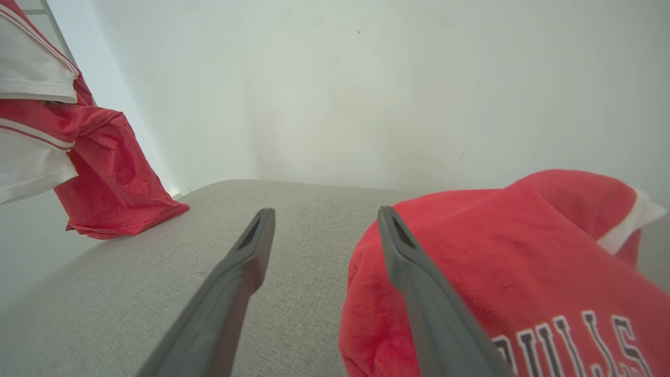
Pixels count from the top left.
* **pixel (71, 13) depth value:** 85 centimeters
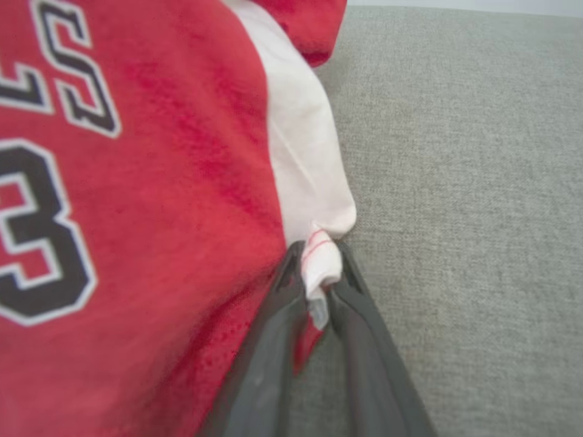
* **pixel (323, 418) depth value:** 8 centimeters
